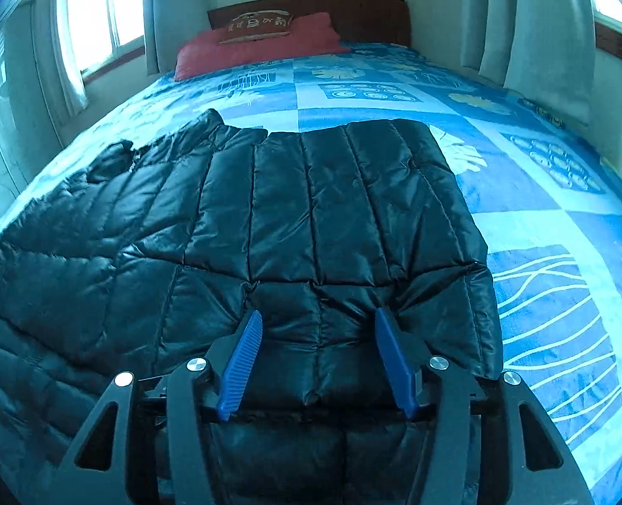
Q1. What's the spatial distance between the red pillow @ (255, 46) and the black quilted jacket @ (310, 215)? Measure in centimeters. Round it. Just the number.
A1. 117

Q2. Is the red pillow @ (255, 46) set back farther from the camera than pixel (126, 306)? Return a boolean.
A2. true

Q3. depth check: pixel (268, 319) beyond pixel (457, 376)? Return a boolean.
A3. true

